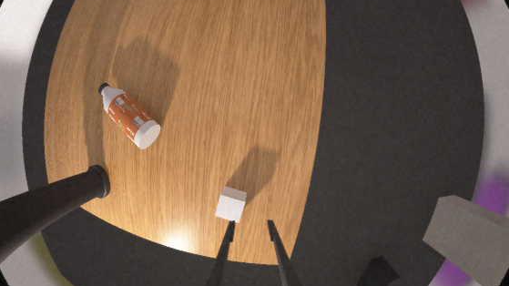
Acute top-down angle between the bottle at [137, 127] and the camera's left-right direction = 38 degrees
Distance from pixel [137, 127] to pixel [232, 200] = 8.5 inches
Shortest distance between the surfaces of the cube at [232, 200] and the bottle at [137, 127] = 6.8 inches
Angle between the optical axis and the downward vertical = 6 degrees
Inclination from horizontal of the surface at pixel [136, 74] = 0 degrees
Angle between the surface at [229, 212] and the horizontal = 0 degrees
